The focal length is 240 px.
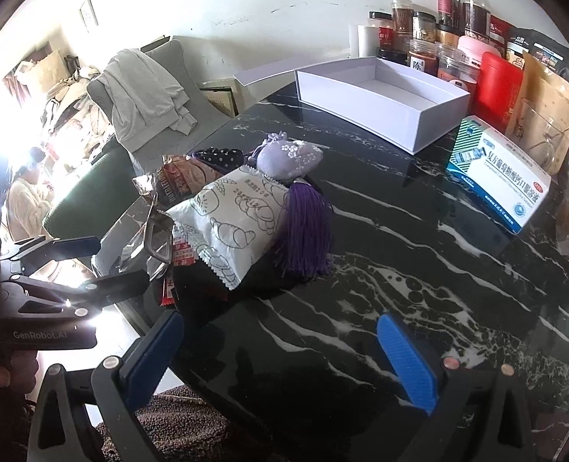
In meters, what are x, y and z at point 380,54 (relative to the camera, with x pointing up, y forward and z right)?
(0.403, 0.390, 0.217)

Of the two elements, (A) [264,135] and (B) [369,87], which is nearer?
(A) [264,135]

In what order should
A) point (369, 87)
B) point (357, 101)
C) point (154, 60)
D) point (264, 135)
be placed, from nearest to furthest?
1. point (357, 101)
2. point (264, 135)
3. point (369, 87)
4. point (154, 60)

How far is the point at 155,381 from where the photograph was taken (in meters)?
0.068

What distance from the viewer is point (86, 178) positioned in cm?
68.4

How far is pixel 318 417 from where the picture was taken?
114mm

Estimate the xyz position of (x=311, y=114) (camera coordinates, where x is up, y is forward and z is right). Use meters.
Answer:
(0.185, 0.337, 0.043)

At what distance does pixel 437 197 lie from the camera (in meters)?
0.208

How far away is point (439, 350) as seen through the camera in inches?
4.93

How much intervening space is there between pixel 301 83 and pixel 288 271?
1.077 feet

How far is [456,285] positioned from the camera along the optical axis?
0.151 meters

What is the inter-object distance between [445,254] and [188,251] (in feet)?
0.740

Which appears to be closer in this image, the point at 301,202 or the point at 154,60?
the point at 301,202

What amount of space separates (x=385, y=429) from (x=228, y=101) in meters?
1.139

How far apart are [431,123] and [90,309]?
36.7 cm

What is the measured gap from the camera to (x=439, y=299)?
14.8cm

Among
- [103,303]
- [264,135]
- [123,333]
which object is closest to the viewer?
[103,303]

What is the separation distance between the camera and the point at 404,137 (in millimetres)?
245

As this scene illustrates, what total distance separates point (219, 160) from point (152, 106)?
2.520 feet

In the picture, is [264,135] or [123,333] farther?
[123,333]

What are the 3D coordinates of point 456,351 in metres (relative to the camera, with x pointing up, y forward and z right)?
(-0.086, 0.121, 0.127)

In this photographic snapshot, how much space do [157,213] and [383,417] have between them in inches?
9.27

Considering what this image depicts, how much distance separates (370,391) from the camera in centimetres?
12.0
